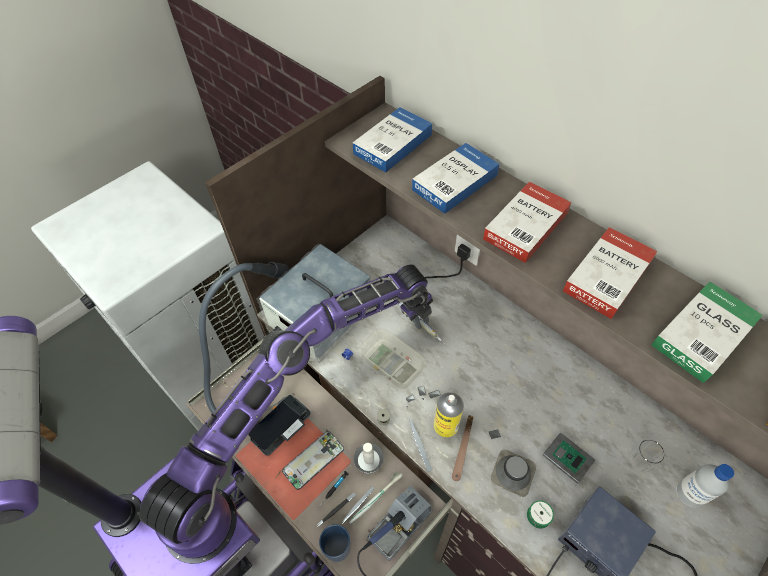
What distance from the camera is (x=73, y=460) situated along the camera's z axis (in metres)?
2.161

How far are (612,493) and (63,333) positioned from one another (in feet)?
7.879

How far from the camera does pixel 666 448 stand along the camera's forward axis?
131.9 cm

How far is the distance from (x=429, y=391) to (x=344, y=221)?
572mm

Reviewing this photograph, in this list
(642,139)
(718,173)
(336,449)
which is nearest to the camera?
(718,173)

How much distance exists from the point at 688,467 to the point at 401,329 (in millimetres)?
787

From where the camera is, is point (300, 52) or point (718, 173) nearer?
point (718, 173)

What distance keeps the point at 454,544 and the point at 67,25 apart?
6.910ft

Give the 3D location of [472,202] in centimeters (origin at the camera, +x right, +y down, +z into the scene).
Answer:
(20.1, -19.4, 122.1)

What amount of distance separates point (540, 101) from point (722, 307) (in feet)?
1.750

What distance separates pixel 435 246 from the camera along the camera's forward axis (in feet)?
5.562

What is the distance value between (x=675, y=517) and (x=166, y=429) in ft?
6.108

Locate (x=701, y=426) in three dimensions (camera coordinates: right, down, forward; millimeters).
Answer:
(781, 341, 1324)

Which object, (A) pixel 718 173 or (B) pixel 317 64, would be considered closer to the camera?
(A) pixel 718 173

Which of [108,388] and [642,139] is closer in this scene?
[642,139]

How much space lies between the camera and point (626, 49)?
923 mm

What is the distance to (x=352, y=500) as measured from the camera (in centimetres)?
138.1

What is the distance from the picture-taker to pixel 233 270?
4.337ft

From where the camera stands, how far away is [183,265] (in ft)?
5.065

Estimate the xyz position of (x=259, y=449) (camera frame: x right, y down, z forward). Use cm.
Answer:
(-33.8, 43.8, 146.0)

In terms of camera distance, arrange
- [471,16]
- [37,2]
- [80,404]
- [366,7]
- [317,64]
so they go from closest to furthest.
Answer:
[471,16]
[366,7]
[317,64]
[37,2]
[80,404]

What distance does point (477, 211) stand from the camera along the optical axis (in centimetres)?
120.4

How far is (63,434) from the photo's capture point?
2.225m
